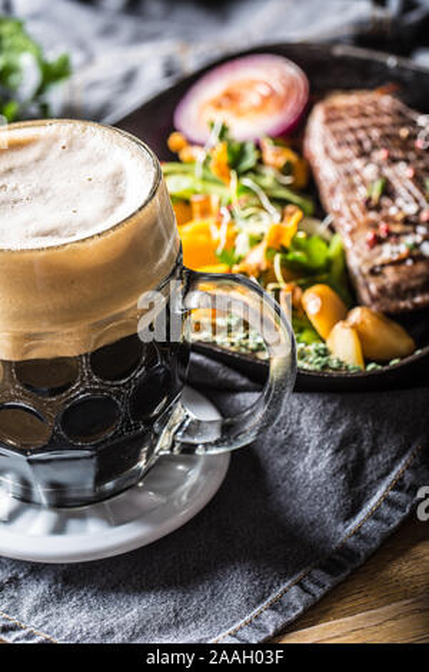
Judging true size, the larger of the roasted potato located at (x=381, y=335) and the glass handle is the glass handle.
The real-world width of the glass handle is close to 0.06 metres.
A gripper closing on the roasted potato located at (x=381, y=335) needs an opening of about 0.03 metres.
